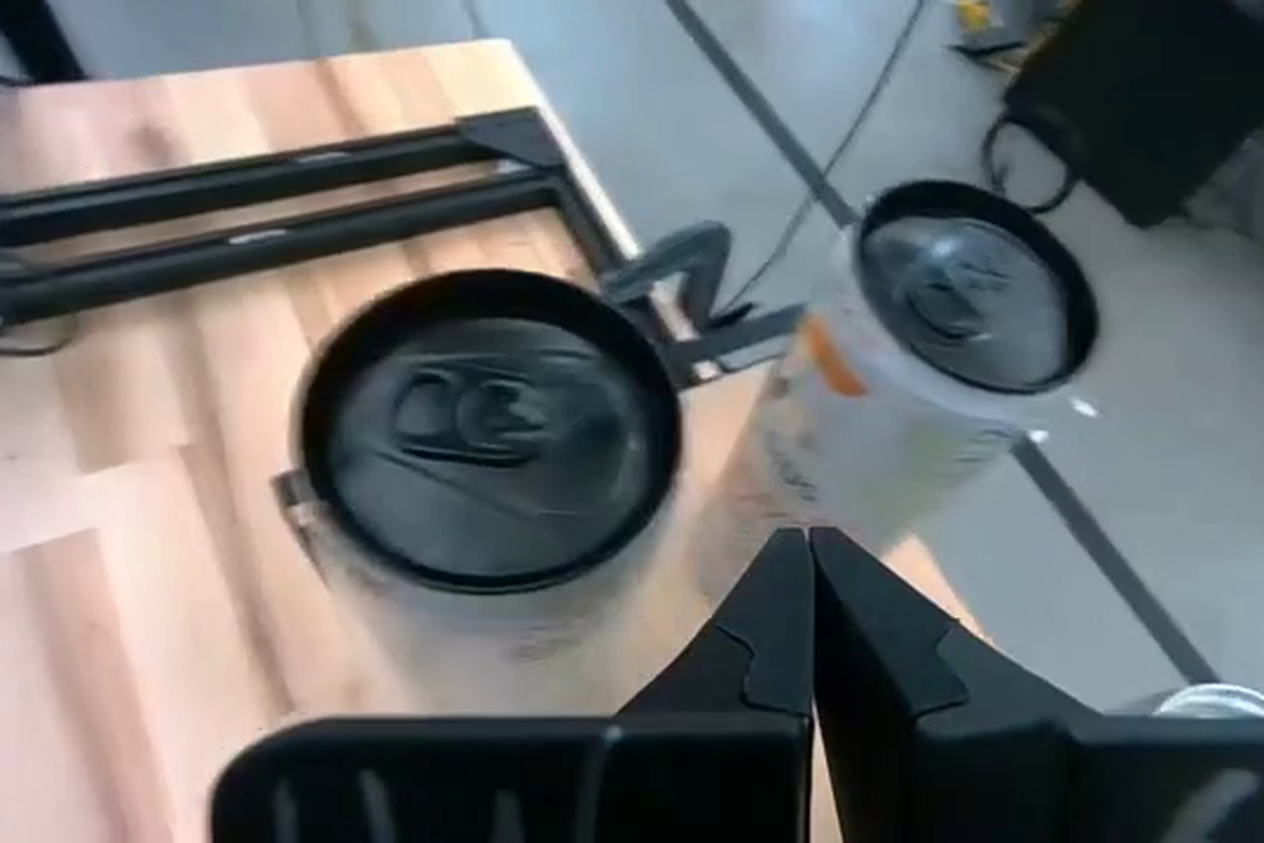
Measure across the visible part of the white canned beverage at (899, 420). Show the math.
Real span ≈ 5.1 cm
Edges: (781, 358), (984, 465)
Span in pixels = √((984 - 781)² + (465 - 358)²) = 229 px
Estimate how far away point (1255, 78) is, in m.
1.763
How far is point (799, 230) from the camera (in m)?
1.786
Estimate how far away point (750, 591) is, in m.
0.083
